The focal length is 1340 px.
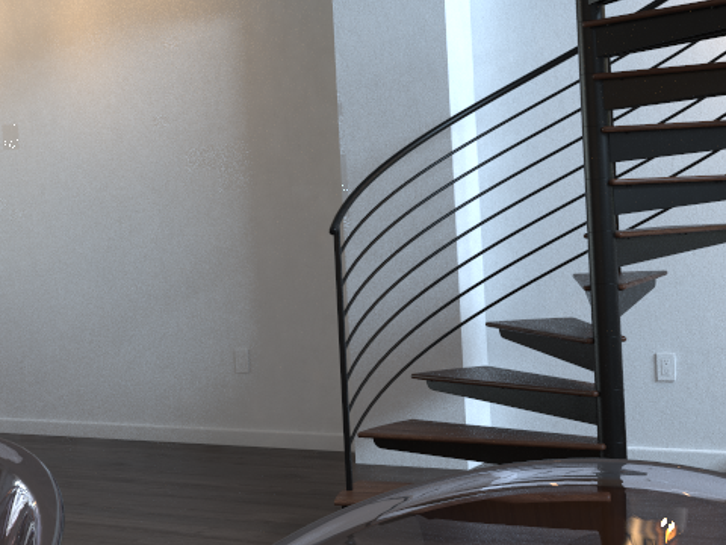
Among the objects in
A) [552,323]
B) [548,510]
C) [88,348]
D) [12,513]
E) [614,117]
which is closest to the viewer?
[548,510]

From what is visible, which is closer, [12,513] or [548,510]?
[548,510]

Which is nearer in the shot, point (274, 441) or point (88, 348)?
point (274, 441)

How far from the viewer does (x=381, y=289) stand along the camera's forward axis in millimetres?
6604

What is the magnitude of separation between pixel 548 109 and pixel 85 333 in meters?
3.09

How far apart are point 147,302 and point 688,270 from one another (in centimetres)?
305

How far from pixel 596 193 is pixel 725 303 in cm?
160

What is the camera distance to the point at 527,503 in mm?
988

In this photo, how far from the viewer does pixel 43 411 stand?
8.05m

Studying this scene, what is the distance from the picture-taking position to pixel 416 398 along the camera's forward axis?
21.5ft

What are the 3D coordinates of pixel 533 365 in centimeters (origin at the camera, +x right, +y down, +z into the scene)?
(81, 45, 659)

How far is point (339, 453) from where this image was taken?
23.1ft

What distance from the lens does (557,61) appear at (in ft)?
19.0

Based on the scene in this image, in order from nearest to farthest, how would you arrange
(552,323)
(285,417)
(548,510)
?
(548,510) → (552,323) → (285,417)

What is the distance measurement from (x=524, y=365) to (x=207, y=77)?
236cm

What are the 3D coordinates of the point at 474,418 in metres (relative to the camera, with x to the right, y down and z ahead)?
(0.53, 0.70, 6.53)

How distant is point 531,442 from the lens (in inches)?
196

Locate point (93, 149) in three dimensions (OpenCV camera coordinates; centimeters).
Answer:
(-159, -72, 776)

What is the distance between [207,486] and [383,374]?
1.03m

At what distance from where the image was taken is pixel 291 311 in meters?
7.20

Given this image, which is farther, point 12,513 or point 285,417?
point 285,417

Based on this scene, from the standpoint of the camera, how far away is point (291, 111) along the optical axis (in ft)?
23.4

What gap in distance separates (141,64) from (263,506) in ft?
9.71
